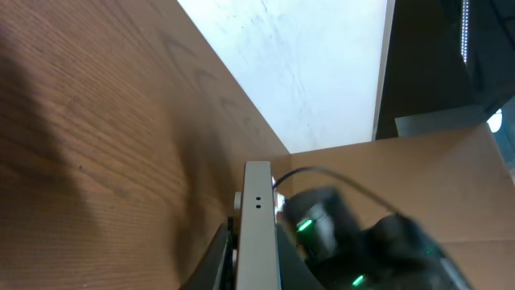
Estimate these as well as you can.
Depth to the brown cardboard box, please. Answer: around 91.5 centimetres
